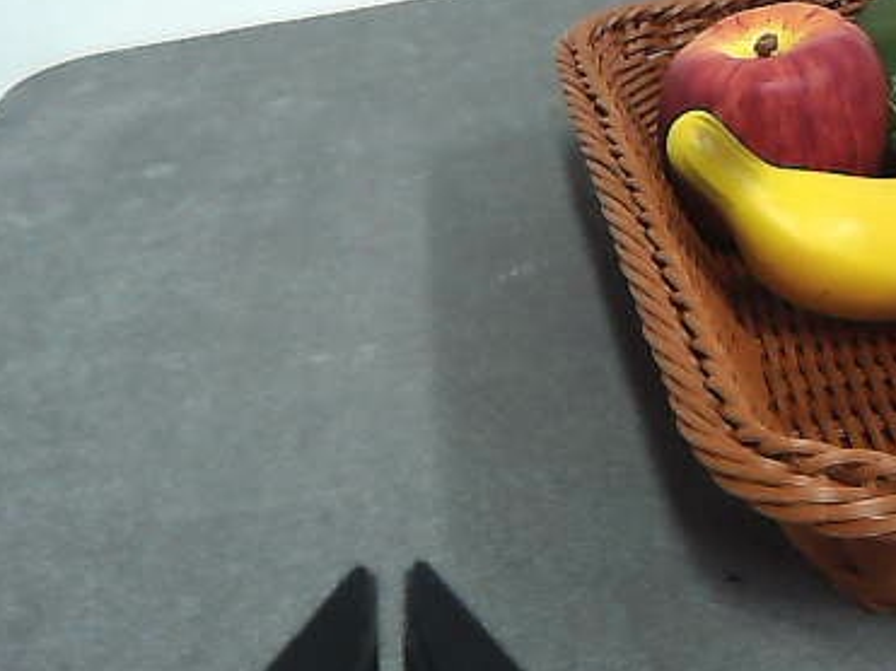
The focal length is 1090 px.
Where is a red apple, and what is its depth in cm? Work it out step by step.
Position in the image: (790, 73)
Edge pixels: (666, 70), (887, 94)
Apparent span = sqrt((887 - 666)^2 + (94 - 70)^2) = 222 px
Real span ≈ 6.6 cm
Distance from the camera = focal length * real span / apparent span = 1090 * 6.6 / 222 = 32.4 cm
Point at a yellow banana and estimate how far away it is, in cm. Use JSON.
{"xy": [848, 247], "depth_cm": 28.8}
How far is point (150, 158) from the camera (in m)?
0.564
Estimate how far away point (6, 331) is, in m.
0.434
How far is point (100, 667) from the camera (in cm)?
27.7
